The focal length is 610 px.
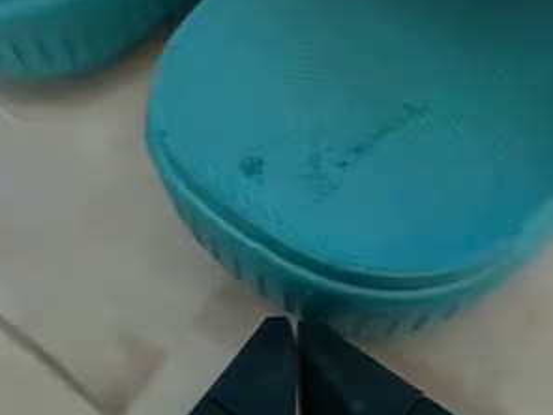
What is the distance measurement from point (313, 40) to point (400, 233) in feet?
0.144

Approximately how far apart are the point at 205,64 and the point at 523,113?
0.060 meters

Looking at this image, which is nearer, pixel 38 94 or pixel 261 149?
pixel 261 149

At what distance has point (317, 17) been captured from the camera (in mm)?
125

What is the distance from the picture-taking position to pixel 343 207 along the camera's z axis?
0.107 m

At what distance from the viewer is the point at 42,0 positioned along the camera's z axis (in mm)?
133

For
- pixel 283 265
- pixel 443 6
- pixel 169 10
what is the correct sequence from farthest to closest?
pixel 169 10 → pixel 443 6 → pixel 283 265

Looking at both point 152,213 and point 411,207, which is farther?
point 152,213

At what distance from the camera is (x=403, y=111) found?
0.116 metres

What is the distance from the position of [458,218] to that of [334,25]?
4.7 centimetres

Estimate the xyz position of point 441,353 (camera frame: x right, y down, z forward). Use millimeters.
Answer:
(32, 29, 121)

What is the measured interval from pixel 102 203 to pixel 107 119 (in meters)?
0.024

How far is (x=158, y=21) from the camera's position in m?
0.150

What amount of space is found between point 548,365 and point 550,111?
0.048 meters

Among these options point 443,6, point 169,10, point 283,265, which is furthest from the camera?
point 169,10

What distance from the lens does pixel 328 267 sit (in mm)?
102

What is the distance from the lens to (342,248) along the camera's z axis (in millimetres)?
103

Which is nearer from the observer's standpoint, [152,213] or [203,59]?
[203,59]

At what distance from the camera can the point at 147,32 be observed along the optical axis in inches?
5.95

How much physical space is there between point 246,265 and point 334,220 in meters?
0.018

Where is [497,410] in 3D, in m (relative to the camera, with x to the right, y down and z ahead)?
(0.042, 0.038, 0.115)

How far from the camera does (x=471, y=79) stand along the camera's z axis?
119 mm

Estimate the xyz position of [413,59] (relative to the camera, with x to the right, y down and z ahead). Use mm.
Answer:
(26, -28, 121)
